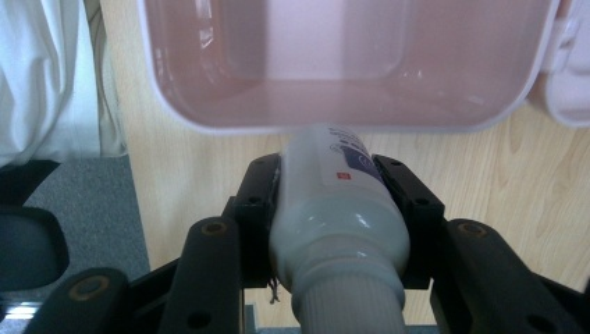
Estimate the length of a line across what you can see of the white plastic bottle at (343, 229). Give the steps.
True span ~ 3.1 cm
Endpoints: (272, 229), (405, 229)
Span in pixels = 405 - 272 = 133 px
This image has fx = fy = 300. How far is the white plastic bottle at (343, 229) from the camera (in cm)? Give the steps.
Distance from the camera = focal length * true span / span in pixels = 300 * 3.1 / 133 = 7.0 cm
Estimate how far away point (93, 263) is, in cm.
104.5
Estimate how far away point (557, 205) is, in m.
0.308
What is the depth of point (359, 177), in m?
0.078
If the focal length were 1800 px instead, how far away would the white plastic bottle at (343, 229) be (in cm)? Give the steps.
Distance from the camera = focal length * true span / span in pixels = 1800 * 3.1 / 133 = 42.0 cm
